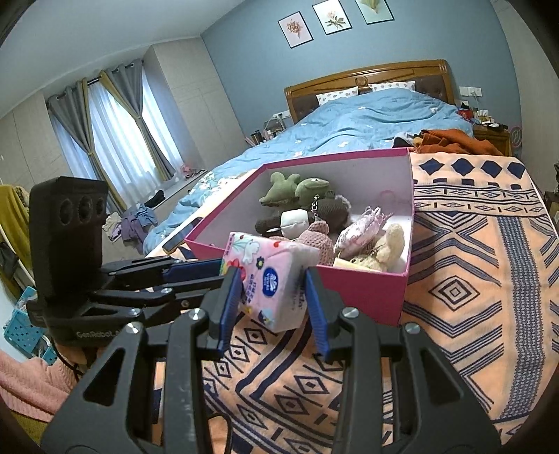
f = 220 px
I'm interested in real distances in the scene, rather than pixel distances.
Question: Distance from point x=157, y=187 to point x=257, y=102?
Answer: 1.70 m

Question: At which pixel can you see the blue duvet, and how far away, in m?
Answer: x=366, y=121, 1.21 m

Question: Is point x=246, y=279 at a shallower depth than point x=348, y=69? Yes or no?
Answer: Yes

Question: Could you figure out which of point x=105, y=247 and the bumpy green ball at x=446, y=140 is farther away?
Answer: This photo doesn't show any bumpy green ball.

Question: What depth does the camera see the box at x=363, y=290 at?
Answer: 0.16 m or so.

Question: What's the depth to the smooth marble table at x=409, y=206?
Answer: I don't see the smooth marble table anywhere in the frame.

